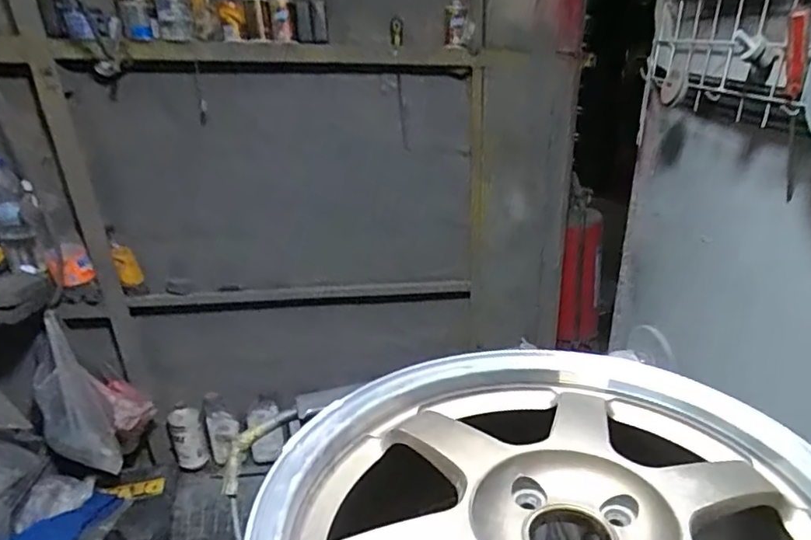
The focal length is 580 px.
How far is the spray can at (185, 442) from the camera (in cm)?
167.9
